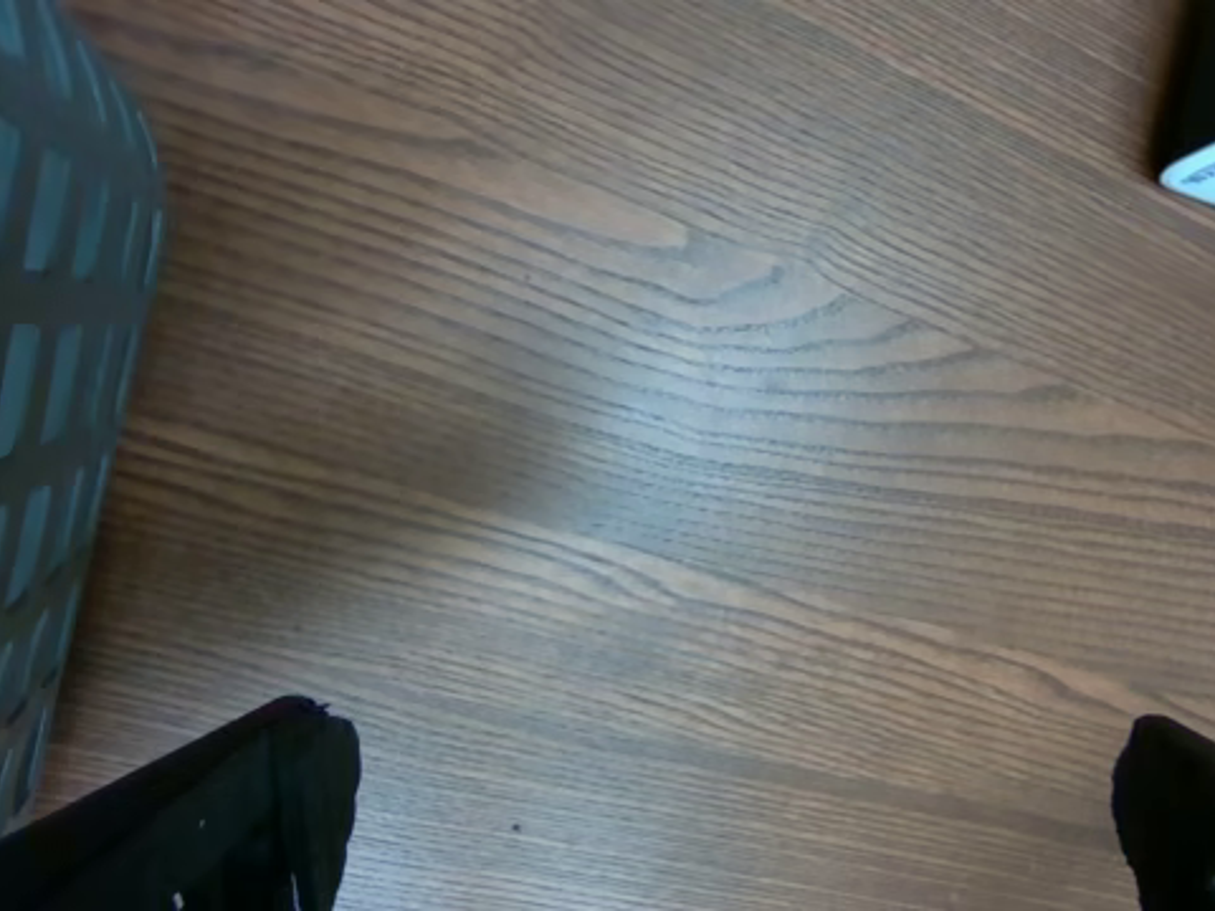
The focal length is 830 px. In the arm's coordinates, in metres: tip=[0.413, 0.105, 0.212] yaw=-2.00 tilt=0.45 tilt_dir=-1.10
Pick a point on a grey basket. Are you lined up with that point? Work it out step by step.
Grey basket: pixel (34, 148)
Spot straight below the gripper: (553, 487)
Offset right in the image ≈ -0.103 m
Offset up in the image ≈ 0.083 m
Image right, in the arm's axes = (cos(yaw), sin(yaw)) = (cos(-2.00), sin(-2.00)) = (-0.416, -0.909)
Image up, in the arm's axes = (-sin(yaw), cos(yaw)) = (0.909, -0.416)
Move = offset right × image right + offset up × image up = -0.103 × (-0.416, -0.909) + 0.083 × (0.909, -0.416) = (0.118, 0.059) m
New position = tip + move = (0.413, 0.105) + (0.118, 0.059) = (0.531, 0.164) m
Length of the move = √(0.118² + 0.059²) = 0.132 m
Lined up (within 0.02 m)? 0.132 ≥ 0.02, so no
